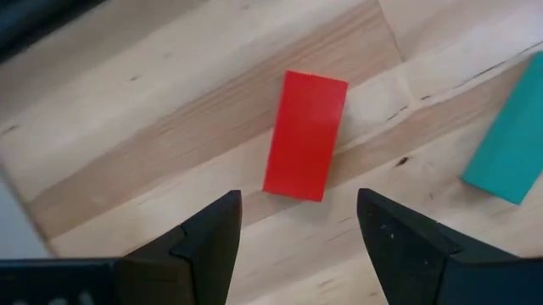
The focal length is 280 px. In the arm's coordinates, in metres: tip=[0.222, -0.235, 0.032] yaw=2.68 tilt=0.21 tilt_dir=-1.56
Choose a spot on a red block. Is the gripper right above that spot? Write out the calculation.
Red block: at (306, 135)
Where the gripper would land: (303, 180)
Error right in the image ≈ 0.001 m
Error up in the image ≈ 0.023 m
Image right, in the arm's axes = (cos(yaw), sin(yaw)) = (cos(2.68), sin(2.68)) = (-0.895, 0.445)
Image up, in the arm's axes = (-sin(yaw), cos(yaw)) = (-0.445, -0.895)
Move = error right × image right + error up × image up = 0.001 × (-0.895, 0.445) + 0.023 × (-0.445, -0.895) = (-0.011, -0.020) m
Goal = tip + move = (0.222, -0.235) + (-0.011, -0.020) = (0.211, -0.255) m
Distance to move = √((-0.011)² + (-0.020)²) = 0.023 m
Lined up (within 0.02 m)? 0.023 ≥ 0.02, so no
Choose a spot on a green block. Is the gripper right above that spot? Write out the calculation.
Green block: at (515, 157)
Where the gripper would land: (303, 180)
Error right in the image ≈ 0.108 m
Error up in the image ≈ 0.012 m
Image right, in the arm's axes = (cos(yaw), sin(yaw)) = (cos(2.68), sin(2.68)) = (-0.895, 0.445)
Image up, in the arm's axes = (-sin(yaw), cos(yaw)) = (-0.445, -0.895)
Move = error right × image right + error up × image up = 0.108 × (-0.895, 0.445) + 0.012 × (-0.445, -0.895) = (-0.102, 0.037) m
Goal = tip + move = (0.222, -0.235) + (-0.102, 0.037) = (0.120, -0.198) m
Distance to move = √((-0.102)² + 0.037²) = 0.109 m
Lined up (within 0.02 m)? 0.109 ≥ 0.02, so no
